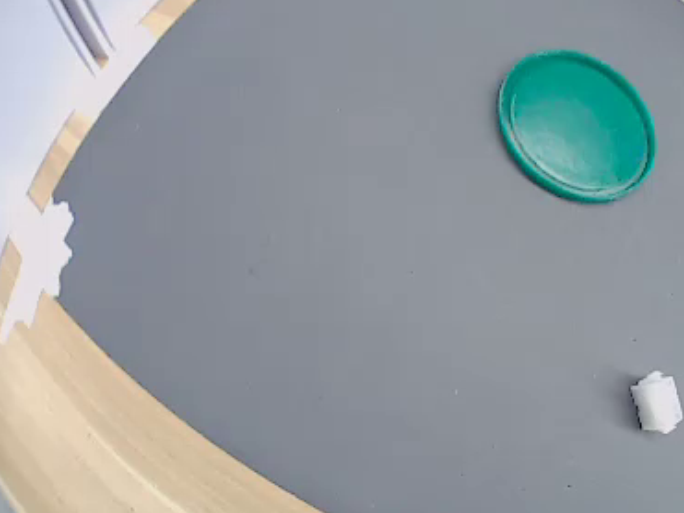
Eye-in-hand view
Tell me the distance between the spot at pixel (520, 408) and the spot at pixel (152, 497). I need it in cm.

18.0 cm

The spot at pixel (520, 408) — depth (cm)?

20.2 cm

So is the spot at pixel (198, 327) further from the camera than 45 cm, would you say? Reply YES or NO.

NO

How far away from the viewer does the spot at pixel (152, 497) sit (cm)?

20.2 cm

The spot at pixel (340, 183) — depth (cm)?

23.2 cm

